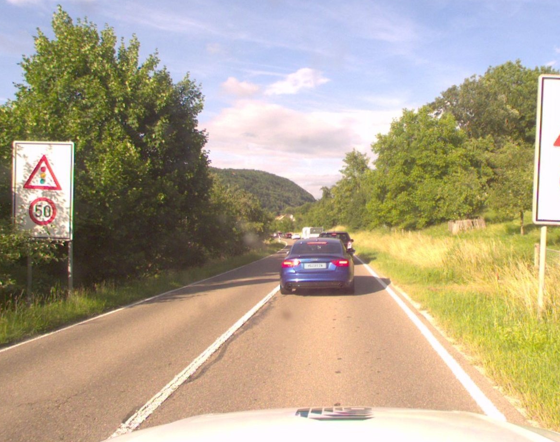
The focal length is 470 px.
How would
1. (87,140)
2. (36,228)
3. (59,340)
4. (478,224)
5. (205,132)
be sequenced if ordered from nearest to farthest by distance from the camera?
(59,340) → (36,228) → (87,140) → (205,132) → (478,224)

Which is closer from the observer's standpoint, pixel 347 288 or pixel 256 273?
pixel 347 288

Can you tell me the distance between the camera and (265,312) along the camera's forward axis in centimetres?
882

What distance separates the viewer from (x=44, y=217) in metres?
10.2

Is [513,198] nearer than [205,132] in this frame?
No

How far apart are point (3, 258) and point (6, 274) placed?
148 cm

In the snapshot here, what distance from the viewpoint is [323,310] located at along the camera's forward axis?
351 inches

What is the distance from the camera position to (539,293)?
6935 millimetres

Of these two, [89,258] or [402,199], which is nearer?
[89,258]

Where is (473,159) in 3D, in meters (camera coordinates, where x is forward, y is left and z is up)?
(49.91, -21.58, 6.77)

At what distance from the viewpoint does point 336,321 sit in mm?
7748

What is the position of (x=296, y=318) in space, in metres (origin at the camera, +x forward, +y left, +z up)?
(8.26, -0.32, -1.71)

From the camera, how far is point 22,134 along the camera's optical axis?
13.4 m

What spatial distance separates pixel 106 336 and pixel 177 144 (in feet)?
33.7

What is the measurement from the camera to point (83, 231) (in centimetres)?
1248

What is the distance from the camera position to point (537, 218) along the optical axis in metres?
6.08

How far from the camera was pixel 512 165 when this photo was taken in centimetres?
2527

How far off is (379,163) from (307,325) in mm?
40215

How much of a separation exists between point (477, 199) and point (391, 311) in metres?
27.2

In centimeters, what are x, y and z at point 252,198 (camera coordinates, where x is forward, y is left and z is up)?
(4453, 238, 207)

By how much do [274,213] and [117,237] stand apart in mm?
39315

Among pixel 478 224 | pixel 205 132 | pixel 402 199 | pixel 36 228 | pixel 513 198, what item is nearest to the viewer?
pixel 36 228

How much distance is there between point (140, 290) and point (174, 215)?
4.25 metres
